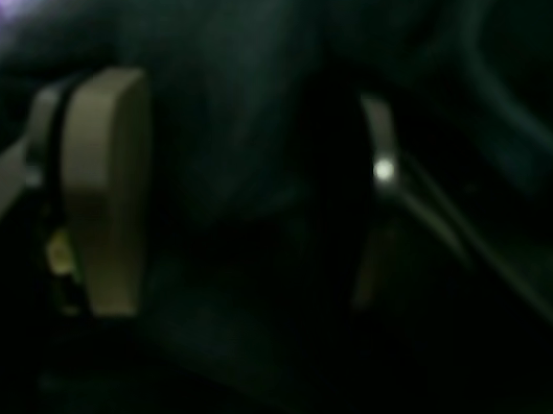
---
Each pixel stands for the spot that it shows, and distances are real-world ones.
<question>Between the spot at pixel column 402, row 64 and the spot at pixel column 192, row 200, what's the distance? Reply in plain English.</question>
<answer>About 5 centimeters.</answer>
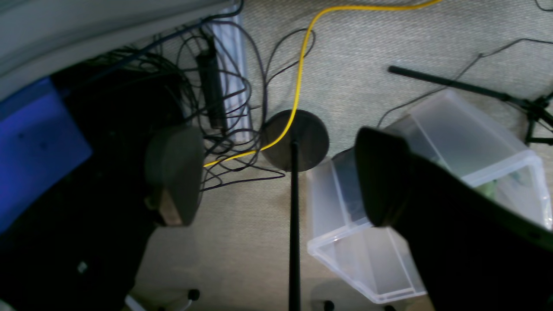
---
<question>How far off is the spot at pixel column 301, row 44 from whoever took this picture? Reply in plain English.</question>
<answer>59 centimeters, roughly.</answer>
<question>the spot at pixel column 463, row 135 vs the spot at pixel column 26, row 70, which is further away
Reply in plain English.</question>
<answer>The spot at pixel column 463, row 135 is more distant.</answer>
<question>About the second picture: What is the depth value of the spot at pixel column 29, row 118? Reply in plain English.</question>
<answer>Somewhere near 11 centimeters.</answer>
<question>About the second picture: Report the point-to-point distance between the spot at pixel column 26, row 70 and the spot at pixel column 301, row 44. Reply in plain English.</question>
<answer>Estimated: 55 centimeters.</answer>
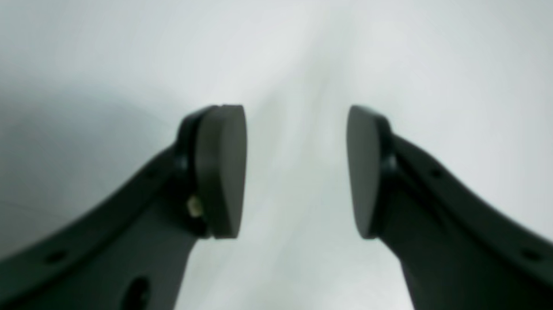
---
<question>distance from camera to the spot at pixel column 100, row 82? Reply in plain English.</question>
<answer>Estimated at 25 centimeters.</answer>
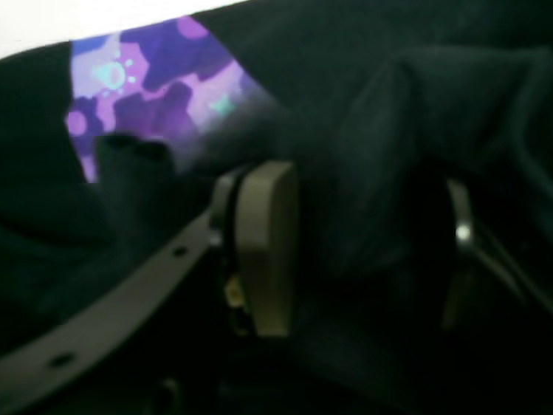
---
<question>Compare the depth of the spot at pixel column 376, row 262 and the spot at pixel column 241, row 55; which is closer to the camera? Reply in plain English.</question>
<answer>Closer: the spot at pixel column 376, row 262</answer>
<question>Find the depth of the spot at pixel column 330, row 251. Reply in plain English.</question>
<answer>Somewhere near 11 centimeters.</answer>
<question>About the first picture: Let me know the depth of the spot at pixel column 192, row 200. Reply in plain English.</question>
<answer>Around 11 centimeters.</answer>
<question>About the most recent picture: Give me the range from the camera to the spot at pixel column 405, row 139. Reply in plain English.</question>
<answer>Maybe 10 centimeters.</answer>
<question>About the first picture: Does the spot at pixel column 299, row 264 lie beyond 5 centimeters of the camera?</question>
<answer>Yes.</answer>
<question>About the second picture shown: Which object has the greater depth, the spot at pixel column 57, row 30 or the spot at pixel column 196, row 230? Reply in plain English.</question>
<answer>the spot at pixel column 196, row 230</answer>
